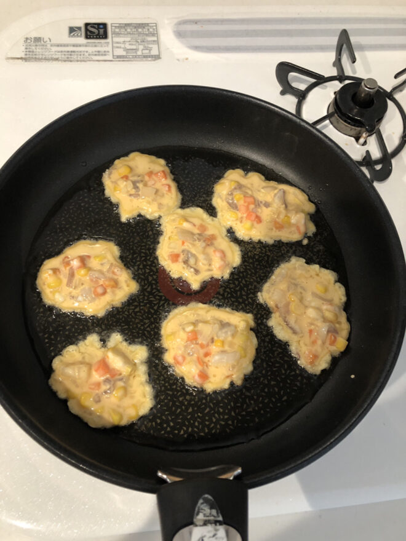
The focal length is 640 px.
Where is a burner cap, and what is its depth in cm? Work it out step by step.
Pixel: (358, 109)
Edges: (344, 133), (375, 80)
Size in the image = √((375 - 344)² + (133 - 80)²) = 61 px
Actual size ≈ 4.8 cm
Distance = focal length · actual size / size in the image = 640 · 4.8 / 61 = 50.4 cm
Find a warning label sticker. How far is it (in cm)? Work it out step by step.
Pixel: (89, 42)
Edges: (10, 48), (158, 39)
Size in the image = √((158 - 10)² + (48 - 39)²) = 148 px
Actual size ≈ 12.2 cm
Distance = focal length · actual size / size in the image = 640 · 12.2 / 148 = 52.8 cm
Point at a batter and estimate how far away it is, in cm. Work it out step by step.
Pixel: (307, 312)
Edges: (289, 260), (327, 367)
Size in the image = √((327 - 289)² + (367 - 260)²) = 114 px
Actual size ≈ 8.2 cm
Distance = focal length · actual size / size in the image = 640 · 8.2 / 114 = 46.0 cm
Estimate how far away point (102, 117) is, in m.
0.48
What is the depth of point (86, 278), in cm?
45.3
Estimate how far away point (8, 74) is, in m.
0.51
